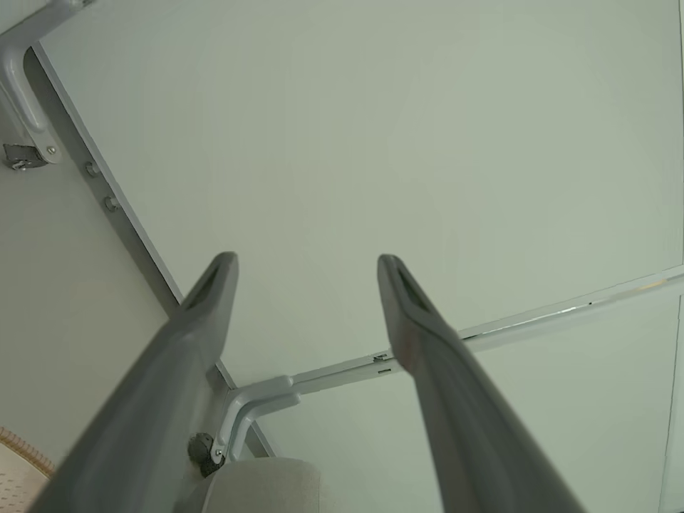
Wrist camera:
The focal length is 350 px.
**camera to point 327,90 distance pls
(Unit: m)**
roughly 0.650 meters

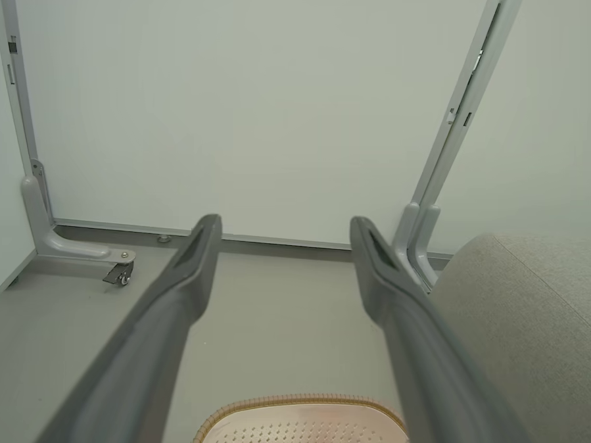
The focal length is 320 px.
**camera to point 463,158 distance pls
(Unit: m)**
roughly 0.860 meters

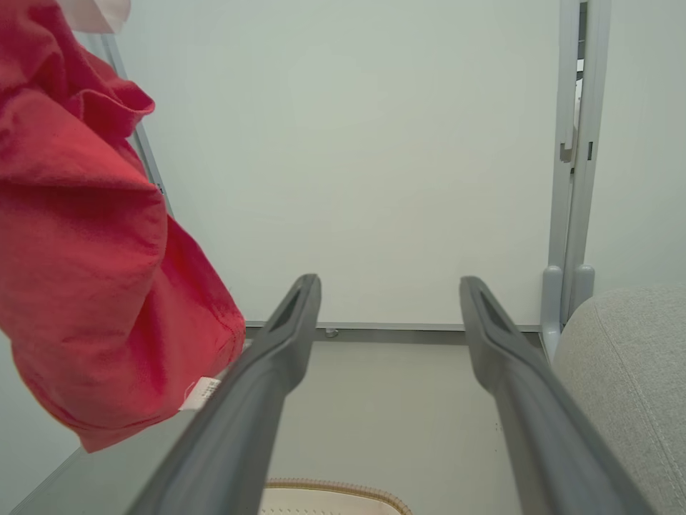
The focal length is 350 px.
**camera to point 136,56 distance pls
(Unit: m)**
roughly 0.843 meters

